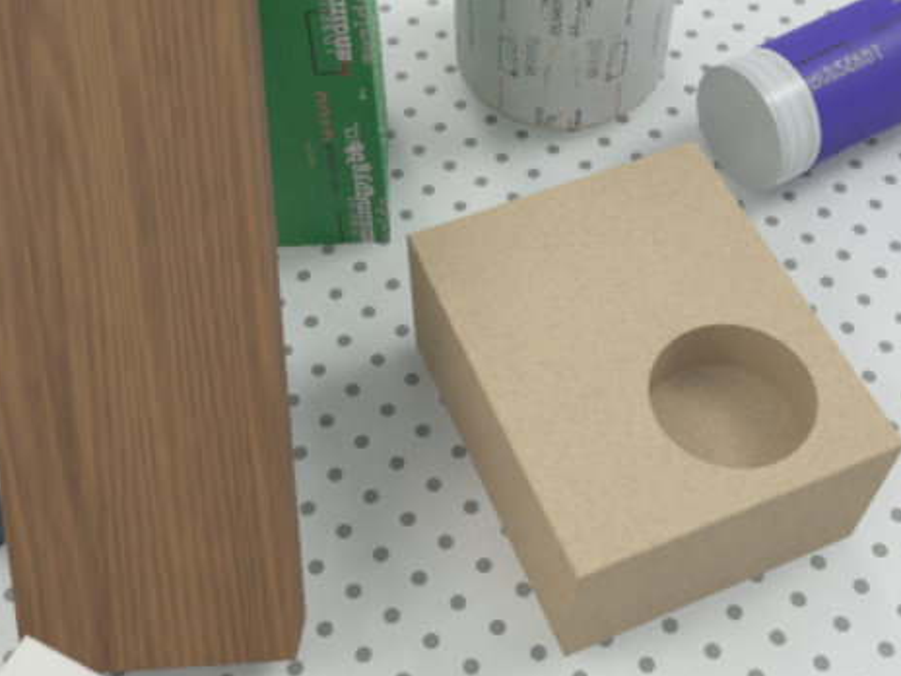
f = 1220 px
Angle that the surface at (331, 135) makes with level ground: 90 deg
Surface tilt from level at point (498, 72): 90 deg
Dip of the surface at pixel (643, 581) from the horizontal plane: 90 deg
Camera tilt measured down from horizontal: 56 deg
